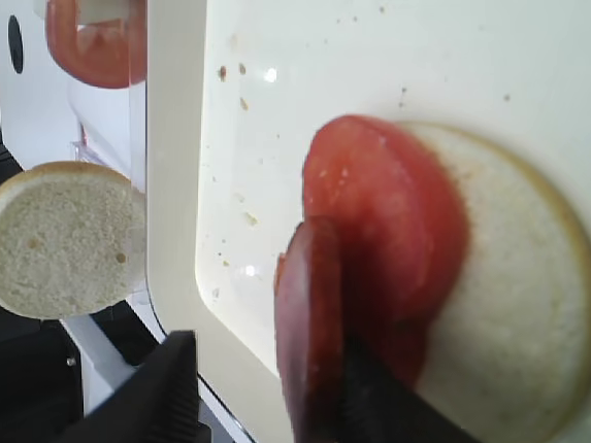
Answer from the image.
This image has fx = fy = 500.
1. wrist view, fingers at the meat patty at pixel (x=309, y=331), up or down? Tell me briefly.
It has to go up to point at the meat patty at pixel (x=309, y=331).
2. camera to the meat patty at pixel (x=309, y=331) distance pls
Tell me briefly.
Depth: 4 inches.
